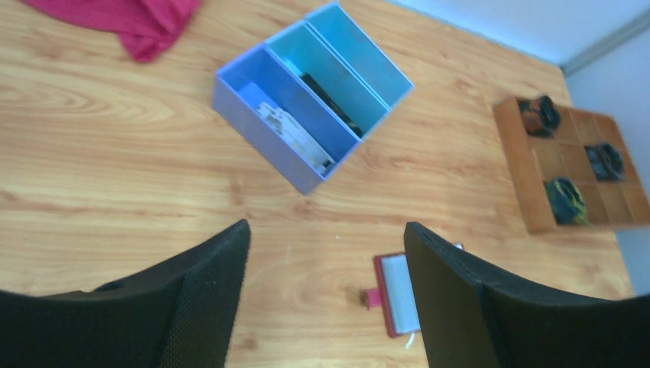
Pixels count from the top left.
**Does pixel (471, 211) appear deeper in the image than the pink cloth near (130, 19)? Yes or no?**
yes

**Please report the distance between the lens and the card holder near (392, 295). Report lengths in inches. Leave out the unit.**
16.7

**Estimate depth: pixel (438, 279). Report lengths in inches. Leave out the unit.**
4.2

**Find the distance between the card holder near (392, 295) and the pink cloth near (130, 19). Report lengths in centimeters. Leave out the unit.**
47.0

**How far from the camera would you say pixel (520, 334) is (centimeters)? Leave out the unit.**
6.1

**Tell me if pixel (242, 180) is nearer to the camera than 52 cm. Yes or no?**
yes

